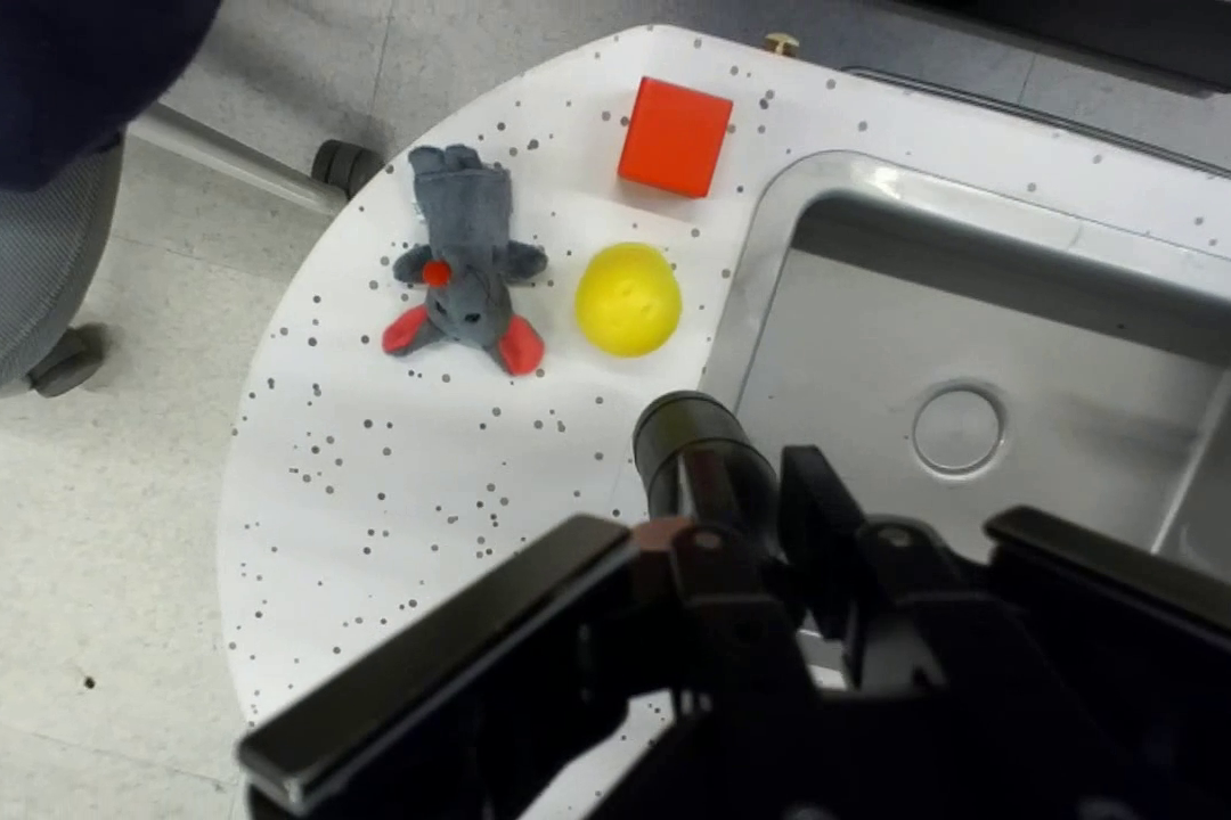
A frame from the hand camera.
### Should a planner that only sees the left half of the picture be able to grasp the sink near 953,191?
no

### In pixel coordinates, is x of the red block near 676,138 minus x of the grey mouse toy negative or positive?
positive

### After turning the image a quarter turn clockwise, would the grey mouse toy sit below or above the red block near 676,138?
above

